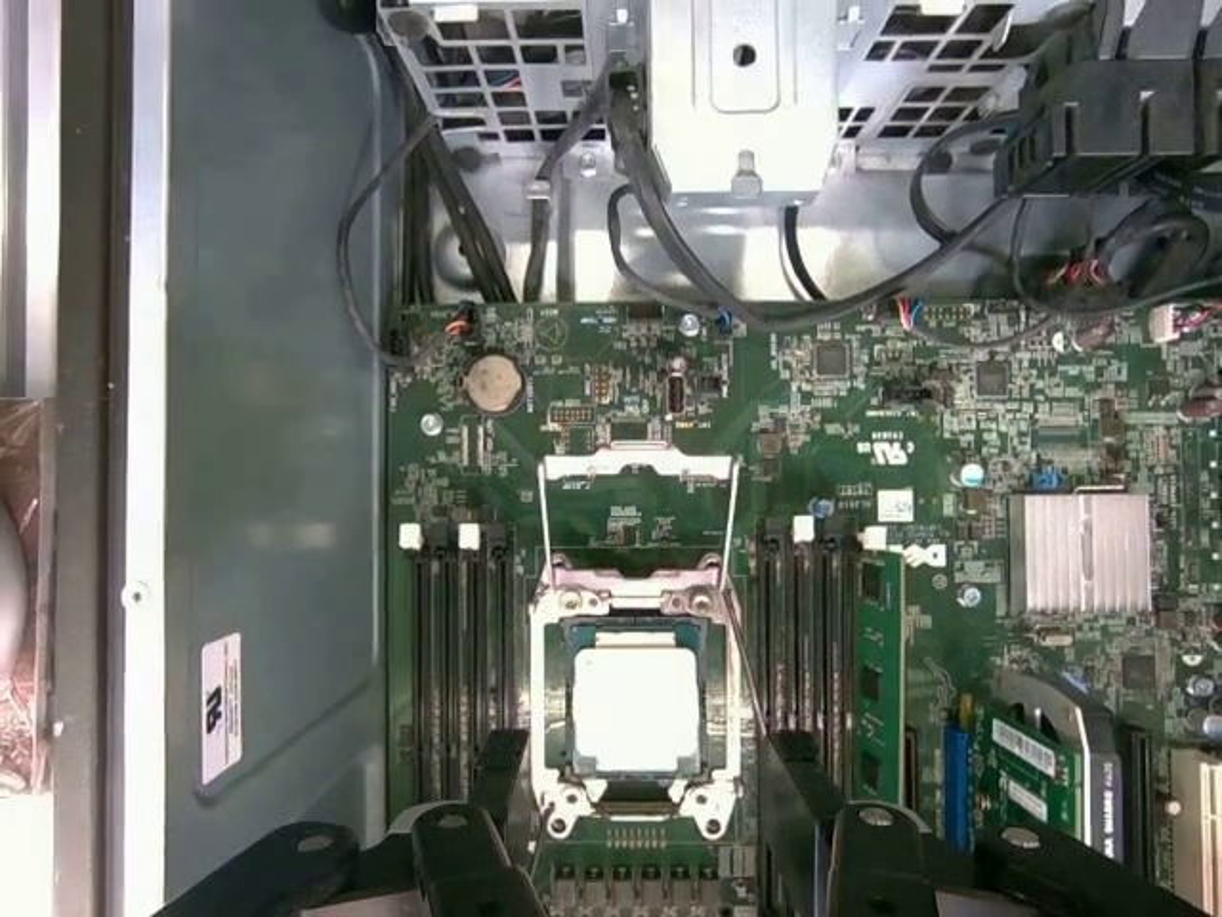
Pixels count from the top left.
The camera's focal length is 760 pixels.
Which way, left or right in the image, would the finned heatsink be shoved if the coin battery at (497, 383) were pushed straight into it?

right

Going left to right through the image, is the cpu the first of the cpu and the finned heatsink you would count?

yes

